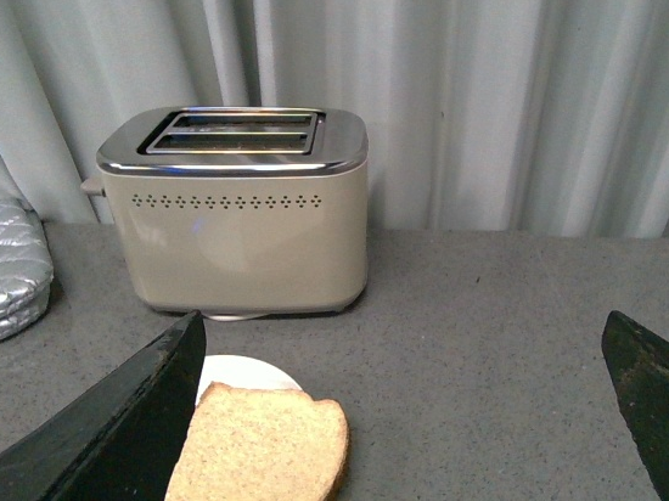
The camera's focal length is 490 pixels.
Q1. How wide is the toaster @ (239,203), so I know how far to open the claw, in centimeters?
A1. 23.5 centimeters

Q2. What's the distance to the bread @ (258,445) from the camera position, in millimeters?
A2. 355 millimeters

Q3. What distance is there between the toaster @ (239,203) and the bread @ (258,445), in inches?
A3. 7.7 inches

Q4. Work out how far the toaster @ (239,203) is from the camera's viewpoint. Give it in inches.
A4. 16.7 inches

